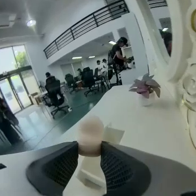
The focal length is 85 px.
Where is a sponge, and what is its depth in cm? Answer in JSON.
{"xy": [91, 134], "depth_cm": 10.3}
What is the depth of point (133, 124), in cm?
19.2
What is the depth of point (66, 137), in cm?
35.3
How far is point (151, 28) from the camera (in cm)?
33.4
